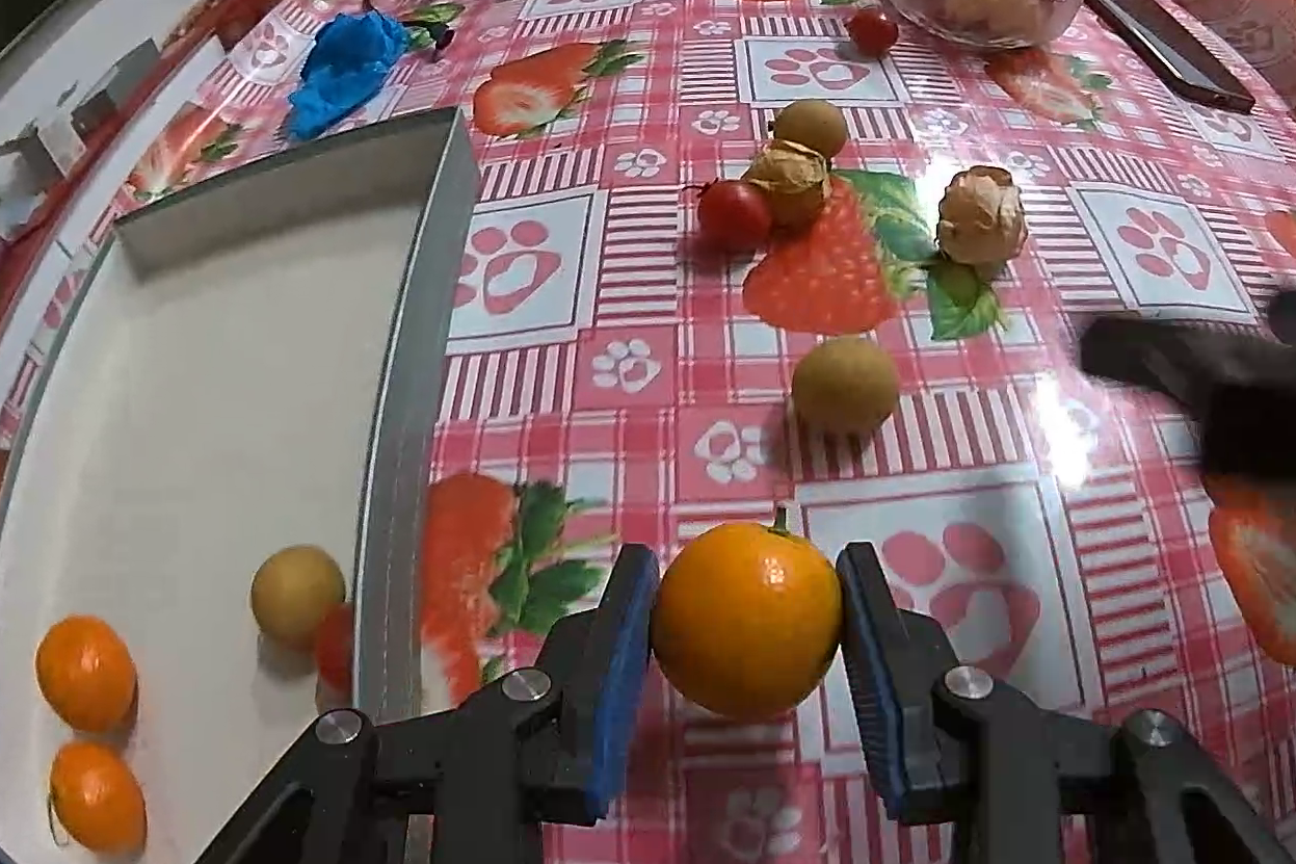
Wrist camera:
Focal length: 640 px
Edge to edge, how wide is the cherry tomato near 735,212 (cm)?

approx. 2.3 centimeters

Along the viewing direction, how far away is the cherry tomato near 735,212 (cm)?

approx. 19.1 centimeters

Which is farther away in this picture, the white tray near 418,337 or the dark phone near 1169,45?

the dark phone

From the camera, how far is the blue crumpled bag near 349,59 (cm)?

approx. 28.2 centimeters

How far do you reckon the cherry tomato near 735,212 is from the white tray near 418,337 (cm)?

approx. 10.1 centimeters

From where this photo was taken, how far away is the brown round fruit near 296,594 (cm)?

approx. 12.0 centimeters

